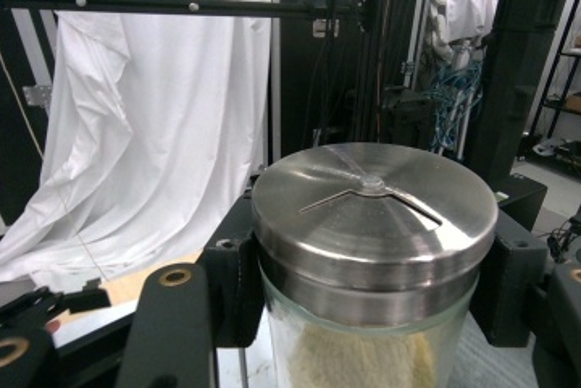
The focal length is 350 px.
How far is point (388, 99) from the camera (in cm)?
194.2
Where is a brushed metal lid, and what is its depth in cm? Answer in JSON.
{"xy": [375, 214], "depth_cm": 7.4}
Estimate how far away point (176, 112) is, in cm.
158.8
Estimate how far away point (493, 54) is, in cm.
208.0
